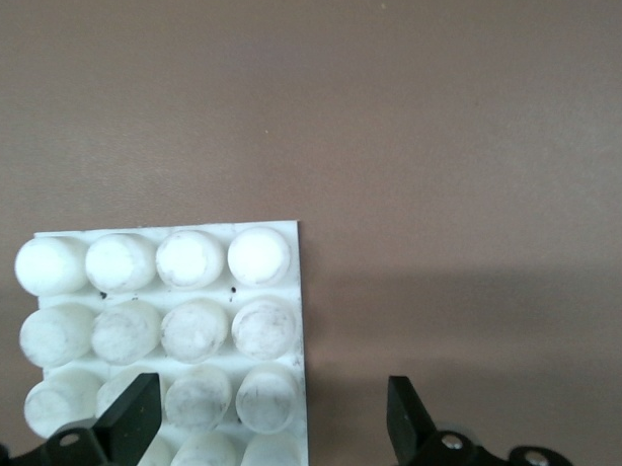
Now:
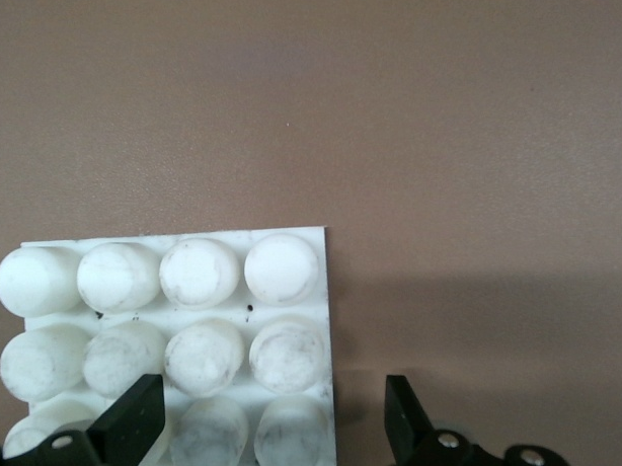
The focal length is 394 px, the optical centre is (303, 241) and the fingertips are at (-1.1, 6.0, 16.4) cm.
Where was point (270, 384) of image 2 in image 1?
[249, 352]
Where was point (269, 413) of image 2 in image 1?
[249, 378]
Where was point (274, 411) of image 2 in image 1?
[252, 376]
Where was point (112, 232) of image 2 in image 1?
[114, 224]
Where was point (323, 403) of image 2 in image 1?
[295, 370]
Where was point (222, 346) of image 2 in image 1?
[209, 321]
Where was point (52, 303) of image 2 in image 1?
[63, 285]
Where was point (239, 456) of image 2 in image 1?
[223, 412]
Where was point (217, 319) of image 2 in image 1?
[205, 299]
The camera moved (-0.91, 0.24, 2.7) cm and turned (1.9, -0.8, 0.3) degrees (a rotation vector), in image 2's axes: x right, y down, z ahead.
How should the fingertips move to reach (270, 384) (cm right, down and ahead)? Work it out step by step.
In image 1: (249, 352)
Lens distortion: small
With the camera's turn undone = (249, 352) rotated by (-1.9, 0.8, -0.3) degrees = (255, 366)
Shift in y = 366 - 384 = -18 px
Pixels from centre = 366 - 241 = 125 px
Depth = (focal length * move down - pixels from centre * move ahead) / shift = (394 * 0.24 - 125 * 2.7) / (-18) = (94.56 - 337.5) / (-18) = -242.94 / (-18) = 13.5 cm
Right of the camera = (x - centre x) * depth / focal length = (270 - 303) * 13.5 / 394 = -1.1 cm
Down from the camera = (y - centre y) * depth / focal length = (384 - 241) * 13.5 / 394 = 4.9 cm
Offset = (right, down, depth) - fingertips = (-1.1, 4.9, 13.5) - (-1.1, 6.0, 16.4) = (0.0, -1.1, -2.9) cm
Between the fingers? maybe
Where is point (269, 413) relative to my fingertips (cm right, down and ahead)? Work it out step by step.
In image 1: (249, 378)
Lens distortion: small
With the camera's turn undone = (249, 378) rotated by (-1.9, 0.8, -0.3) degrees = (255, 393)
Shift in y = 393 - 413 = -20 px
Pixels from centre = 393 - 241 = 152 px
Depth = (focal length * move down - pixels from centre * move ahead) / shift = (394 * 0.24 - 152 * 2.7) / (-20) = (94.56 - 410.4) / (-20) = -315.84 / (-20) = 15.8 cm
Right of the camera = (x - centre x) * depth / focal length = (269 - 303) * 15.8 / 394 = -1.4 cm
Down from the camera = (y - centre y) * depth / focal length = (413 - 241) * 15.8 / 394 = 6.9 cm
Offset = (right, down, depth) - fingertips = (-1.4, 6.9, 15.8) - (-1.1, 6.0, 16.4) = (-0.3, 0.9, -0.6) cm
Between the fingers? yes
